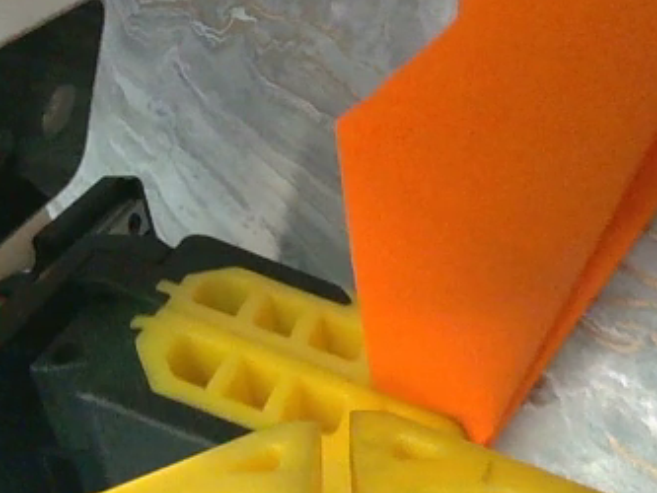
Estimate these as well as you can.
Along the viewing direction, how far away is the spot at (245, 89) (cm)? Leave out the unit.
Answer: 20.5
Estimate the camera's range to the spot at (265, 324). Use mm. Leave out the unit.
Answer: 157
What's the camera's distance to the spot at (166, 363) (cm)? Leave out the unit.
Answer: 13.9
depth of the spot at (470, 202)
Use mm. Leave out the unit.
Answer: 109
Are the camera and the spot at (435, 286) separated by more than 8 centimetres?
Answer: yes
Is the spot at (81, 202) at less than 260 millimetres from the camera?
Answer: yes
